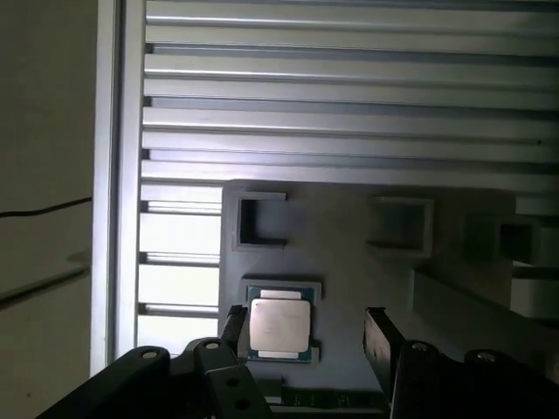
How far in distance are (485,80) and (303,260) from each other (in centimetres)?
19.1

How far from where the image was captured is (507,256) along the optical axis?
0.775 feet

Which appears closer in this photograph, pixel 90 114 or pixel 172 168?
pixel 172 168

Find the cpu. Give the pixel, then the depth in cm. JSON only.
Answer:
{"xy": [280, 325], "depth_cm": 24.2}

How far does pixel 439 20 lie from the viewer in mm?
255

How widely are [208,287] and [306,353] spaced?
0.288 feet

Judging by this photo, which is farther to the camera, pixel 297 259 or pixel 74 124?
pixel 74 124

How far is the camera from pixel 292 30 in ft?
0.844

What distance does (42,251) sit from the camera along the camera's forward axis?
112.3 centimetres

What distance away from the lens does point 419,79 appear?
10.09 inches

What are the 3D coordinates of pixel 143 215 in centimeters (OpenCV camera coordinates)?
(-10.5, 0.1, 26.4)

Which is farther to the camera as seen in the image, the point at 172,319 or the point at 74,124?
the point at 74,124

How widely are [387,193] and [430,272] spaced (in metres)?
0.067

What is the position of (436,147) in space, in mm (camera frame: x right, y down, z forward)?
(117, -50, 258)

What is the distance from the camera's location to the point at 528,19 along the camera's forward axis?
25.3cm

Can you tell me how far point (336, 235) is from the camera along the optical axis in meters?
0.255

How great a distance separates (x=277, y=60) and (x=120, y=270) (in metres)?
0.200

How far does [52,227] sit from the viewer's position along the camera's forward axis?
3.668 ft
